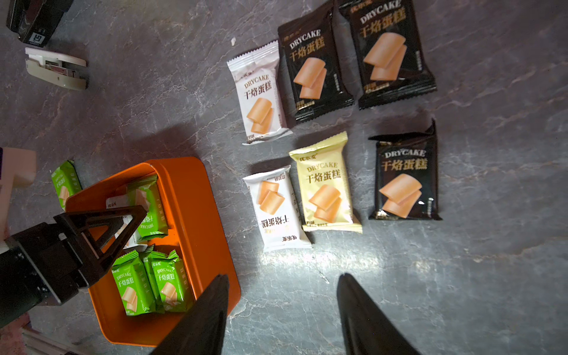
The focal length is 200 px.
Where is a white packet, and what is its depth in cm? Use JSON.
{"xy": [282, 234], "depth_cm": 20.5}
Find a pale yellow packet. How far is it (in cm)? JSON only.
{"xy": [320, 163], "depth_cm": 18.3}
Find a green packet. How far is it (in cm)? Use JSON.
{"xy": [129, 272], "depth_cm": 27.2}
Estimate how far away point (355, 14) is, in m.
0.16
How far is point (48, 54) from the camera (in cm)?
28.5
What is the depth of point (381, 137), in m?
0.16
